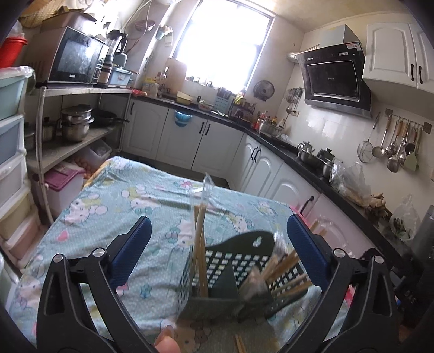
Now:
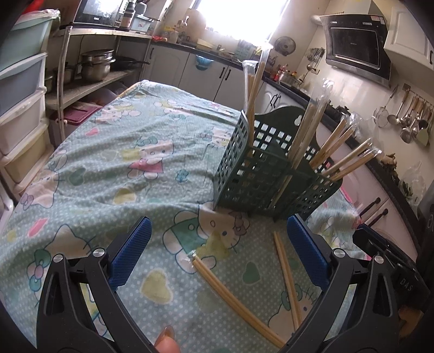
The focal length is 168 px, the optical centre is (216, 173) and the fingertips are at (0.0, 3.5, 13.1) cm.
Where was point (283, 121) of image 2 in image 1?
[240, 245]
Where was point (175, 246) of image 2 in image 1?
out of view
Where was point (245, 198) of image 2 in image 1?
[205, 315]
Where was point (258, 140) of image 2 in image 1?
[212, 268]
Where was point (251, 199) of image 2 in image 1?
[211, 315]
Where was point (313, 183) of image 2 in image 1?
[270, 304]
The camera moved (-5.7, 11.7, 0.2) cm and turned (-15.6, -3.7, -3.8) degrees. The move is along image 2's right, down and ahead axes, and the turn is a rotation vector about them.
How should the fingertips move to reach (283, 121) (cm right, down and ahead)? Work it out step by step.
Same point in image 1: (240, 245)
Lens distortion: too large to triangulate
Estimated depth ≈ 22.4 cm
Right of the camera ≈ 9.8 cm
Down from the camera ≈ -7.5 cm
From the fingertips = (right, down, depth) - fingertips = (9.8, -7.5, 22.4) - (0.0, 3.5, 13.1) = (9.8, -11.0, 9.3) cm
Would closing now pinch that exact spot? no
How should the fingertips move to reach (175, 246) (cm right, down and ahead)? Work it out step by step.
Same point in image 1: out of view, so can't triangulate
Estimated depth ≈ 16.8 cm
Right of the camera ≈ -4.6 cm
Down from the camera ≈ 8.0 cm
From the fingertips = (right, down, depth) - fingertips = (-4.6, 8.0, 16.8) - (0.0, 3.5, 13.1) = (-4.6, 4.5, 3.7) cm
Would closing now pinch that exact spot? no
